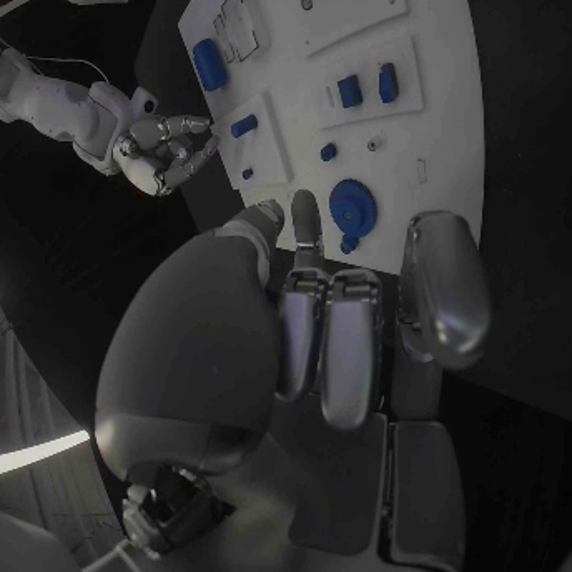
The knob at (351,210) is how far from the camera?
[A] 6.0 inches
[B] 15.5 inches
[C] 9.7 inches
[D] 3.8 inches
C

How far is it from the knob at (351,210) over to pixel (403,92)?
[A] 10.0 inches
[B] 4.6 inches
B

Say the depth of pixel (396,27).
[A] 0.6 inches
[B] 1.3 inches
[C] 2.5 inches
[D] 4.9 inches
D

i need the depth for pixel (143,132)
[A] 47.3 inches
[B] 9.0 inches
[C] 15.7 inches
[D] 27.2 inches
B

Can you tell how far pixel (266,77) is from the camera?
[A] 18.8 inches
[B] 9.2 inches
[C] 38.6 inches
B

Ranking pixel (125,140) and pixel (403,92) by distance from the camera, which comes out farther?
[A] pixel (125,140)
[B] pixel (403,92)
A

How far is it from pixel (125,140) over to pixel (396,27)?
[A] 12.8 inches
[B] 25.0 inches
[C] 6.6 inches
A

